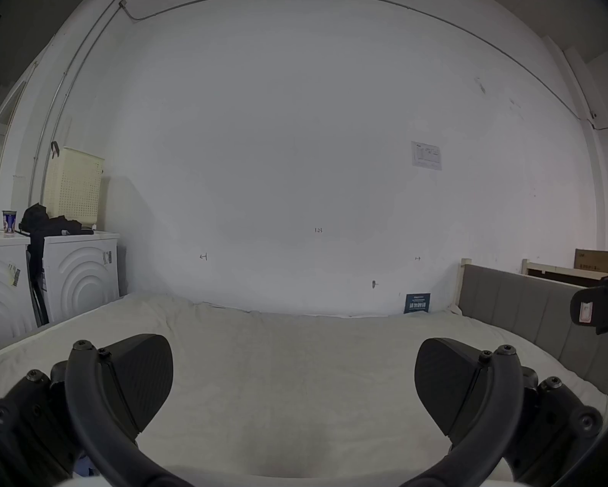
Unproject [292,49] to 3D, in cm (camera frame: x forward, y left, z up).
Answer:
(108.2, 6.8, 131.3)

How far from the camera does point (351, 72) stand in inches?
43.50

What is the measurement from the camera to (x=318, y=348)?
2.561 ft

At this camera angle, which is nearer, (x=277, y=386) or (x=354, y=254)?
(x=277, y=386)

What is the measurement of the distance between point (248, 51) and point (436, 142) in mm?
1421

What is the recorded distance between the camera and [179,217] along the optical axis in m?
1.153

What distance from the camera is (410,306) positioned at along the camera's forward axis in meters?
1.198

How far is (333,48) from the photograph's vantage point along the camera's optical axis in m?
1.087

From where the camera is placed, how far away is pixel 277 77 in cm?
109.9

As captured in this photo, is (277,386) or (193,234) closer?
(277,386)

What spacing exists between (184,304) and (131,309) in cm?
28.4

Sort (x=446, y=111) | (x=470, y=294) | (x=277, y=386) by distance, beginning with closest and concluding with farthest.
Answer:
(x=277, y=386), (x=470, y=294), (x=446, y=111)

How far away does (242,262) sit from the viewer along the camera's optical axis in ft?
3.843

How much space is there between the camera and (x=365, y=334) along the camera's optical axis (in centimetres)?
91.0

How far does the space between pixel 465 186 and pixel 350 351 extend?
126.6 centimetres

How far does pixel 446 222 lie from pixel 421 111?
0.746 metres

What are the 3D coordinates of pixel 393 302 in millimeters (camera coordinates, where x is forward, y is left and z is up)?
(1198, -528, -352)

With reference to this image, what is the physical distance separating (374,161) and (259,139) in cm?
67.3

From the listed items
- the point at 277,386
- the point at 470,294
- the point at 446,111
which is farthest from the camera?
the point at 446,111

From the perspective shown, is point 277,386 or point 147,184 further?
point 147,184

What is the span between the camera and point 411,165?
1156mm

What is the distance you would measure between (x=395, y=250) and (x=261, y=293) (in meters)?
0.800

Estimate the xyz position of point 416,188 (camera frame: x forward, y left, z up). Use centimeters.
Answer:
(116.5, -67.6, 32.1)
